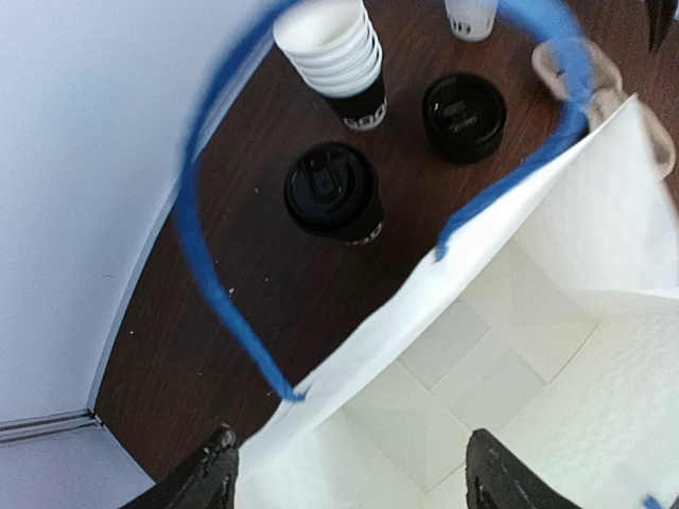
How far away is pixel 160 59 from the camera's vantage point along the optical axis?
38.6 centimetres

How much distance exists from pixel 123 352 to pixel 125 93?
0.400 m

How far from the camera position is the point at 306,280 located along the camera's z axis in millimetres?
426

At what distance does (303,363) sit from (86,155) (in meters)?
0.391

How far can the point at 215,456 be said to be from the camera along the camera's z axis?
7.7 centimetres

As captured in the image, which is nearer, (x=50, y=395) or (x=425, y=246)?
(x=425, y=246)

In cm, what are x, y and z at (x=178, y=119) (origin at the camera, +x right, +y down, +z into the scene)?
(-25.7, -22.0, 46.7)

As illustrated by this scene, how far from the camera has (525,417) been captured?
1.096ft

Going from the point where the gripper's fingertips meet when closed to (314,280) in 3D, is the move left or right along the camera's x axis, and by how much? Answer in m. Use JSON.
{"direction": "left", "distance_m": 0.042}

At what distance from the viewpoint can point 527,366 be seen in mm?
343

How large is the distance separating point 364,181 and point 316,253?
152 mm

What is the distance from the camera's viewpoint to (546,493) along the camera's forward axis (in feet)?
0.185

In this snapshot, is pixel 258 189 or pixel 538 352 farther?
pixel 258 189

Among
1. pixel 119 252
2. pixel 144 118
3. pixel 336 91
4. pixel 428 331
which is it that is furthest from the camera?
pixel 119 252

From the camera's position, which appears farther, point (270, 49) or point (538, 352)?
point (270, 49)

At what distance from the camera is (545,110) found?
37.3 cm

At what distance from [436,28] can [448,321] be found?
0.410 metres

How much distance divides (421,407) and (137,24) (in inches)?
22.83

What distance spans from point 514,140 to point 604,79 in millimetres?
157

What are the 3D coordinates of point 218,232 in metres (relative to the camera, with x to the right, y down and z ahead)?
(-0.182, -0.045, 0.473)

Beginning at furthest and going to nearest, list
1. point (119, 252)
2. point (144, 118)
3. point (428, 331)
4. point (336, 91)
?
point (119, 252) > point (144, 118) > point (428, 331) > point (336, 91)

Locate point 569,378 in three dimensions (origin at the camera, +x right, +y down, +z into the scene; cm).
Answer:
(24.1, 12.4, 32.7)

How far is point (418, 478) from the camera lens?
0.355m

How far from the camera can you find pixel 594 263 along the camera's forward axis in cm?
33.2

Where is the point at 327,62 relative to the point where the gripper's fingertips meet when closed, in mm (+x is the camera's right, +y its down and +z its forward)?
(-21, -235, 193)

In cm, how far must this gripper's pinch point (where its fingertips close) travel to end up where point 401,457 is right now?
32.4

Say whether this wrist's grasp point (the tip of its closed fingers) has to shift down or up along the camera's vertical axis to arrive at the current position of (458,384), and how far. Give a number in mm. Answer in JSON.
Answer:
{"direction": "down", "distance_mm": 77}
